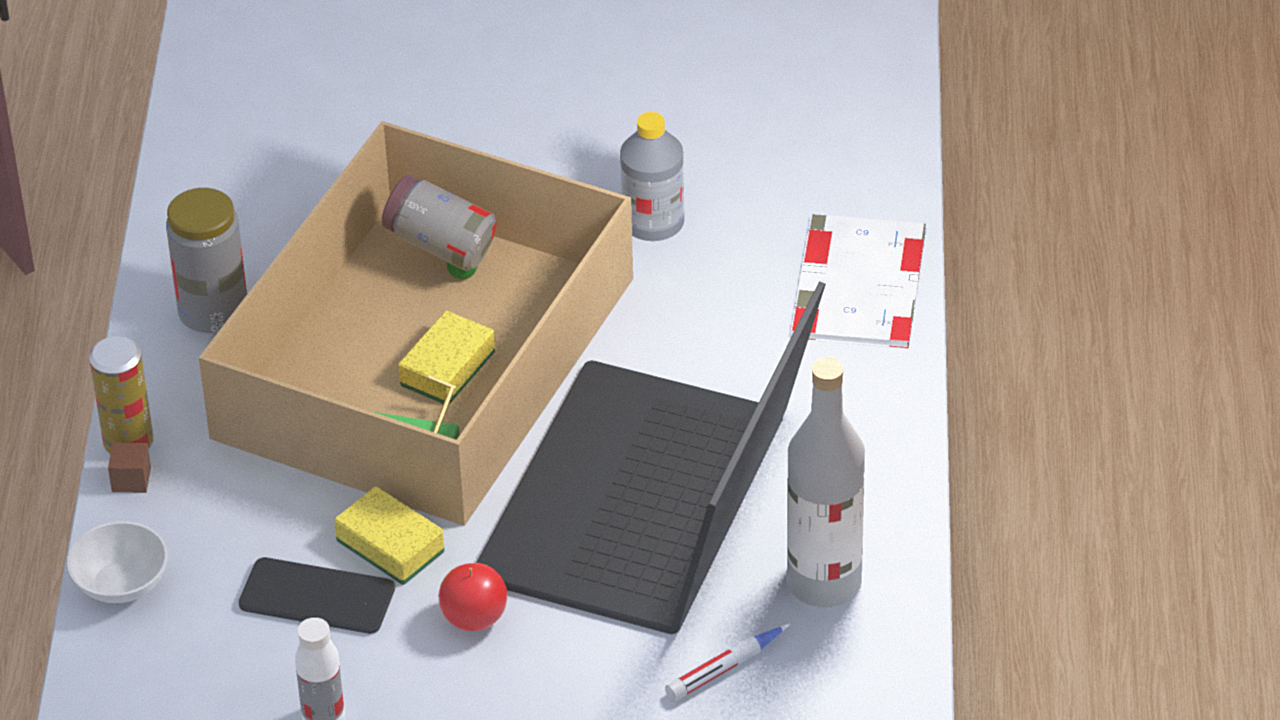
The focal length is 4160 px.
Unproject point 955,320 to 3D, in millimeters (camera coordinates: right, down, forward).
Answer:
(410, -51, 5399)

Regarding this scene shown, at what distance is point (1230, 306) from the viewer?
5407 mm

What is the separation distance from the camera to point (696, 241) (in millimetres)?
4543

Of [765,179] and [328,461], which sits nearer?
[328,461]

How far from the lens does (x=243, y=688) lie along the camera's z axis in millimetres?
4101

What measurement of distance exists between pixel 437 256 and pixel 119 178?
50.33 inches

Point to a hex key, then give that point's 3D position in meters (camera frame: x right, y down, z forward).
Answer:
[446, 400], at (-0.201, 0.042, 4.319)

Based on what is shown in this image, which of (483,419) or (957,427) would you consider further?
(957,427)

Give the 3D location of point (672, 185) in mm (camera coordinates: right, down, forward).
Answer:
(35, -189, 4496)

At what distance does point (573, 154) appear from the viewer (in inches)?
182.96

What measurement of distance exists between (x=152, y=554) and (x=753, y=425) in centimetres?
63.8

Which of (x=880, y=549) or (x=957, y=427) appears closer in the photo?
(x=880, y=549)

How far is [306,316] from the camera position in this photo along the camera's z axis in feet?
14.658

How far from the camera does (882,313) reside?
14.568ft

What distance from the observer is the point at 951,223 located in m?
5.530

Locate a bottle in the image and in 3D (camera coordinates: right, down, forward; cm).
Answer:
(653, 179), at (1.5, -19.4, 448.0)

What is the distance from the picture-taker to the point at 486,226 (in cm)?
443.0

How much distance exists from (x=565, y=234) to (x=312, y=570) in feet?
1.711

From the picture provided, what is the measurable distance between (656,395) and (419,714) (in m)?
0.483
